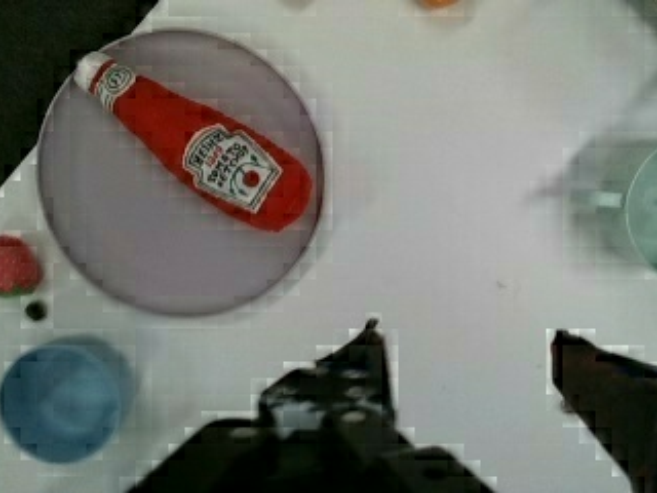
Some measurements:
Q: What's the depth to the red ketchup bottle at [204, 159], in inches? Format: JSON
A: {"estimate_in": 20.2}
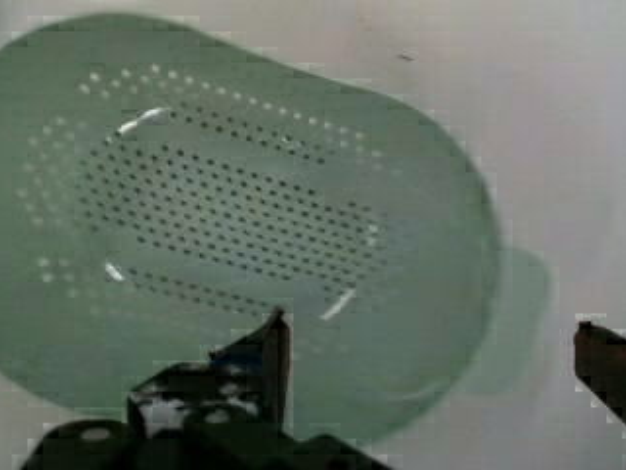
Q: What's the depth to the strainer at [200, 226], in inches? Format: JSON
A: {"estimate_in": 11.3}
